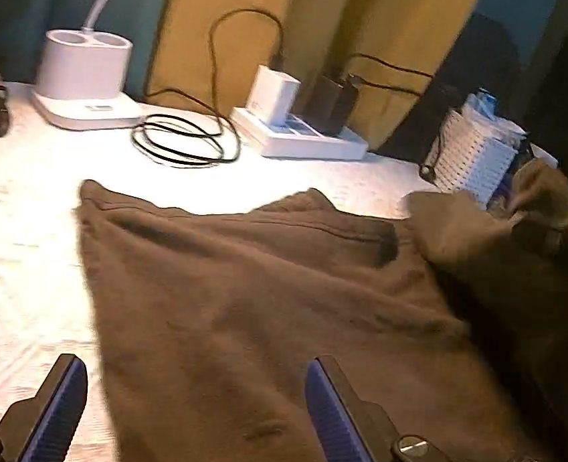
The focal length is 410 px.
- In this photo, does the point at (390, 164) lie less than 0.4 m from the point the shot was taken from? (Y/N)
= N.
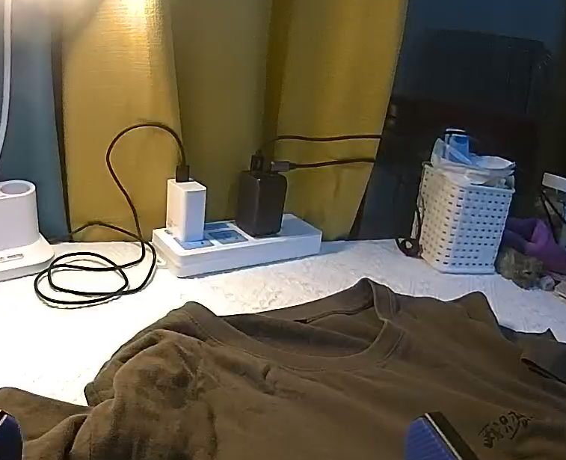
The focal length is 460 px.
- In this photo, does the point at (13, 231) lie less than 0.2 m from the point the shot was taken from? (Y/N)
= N.
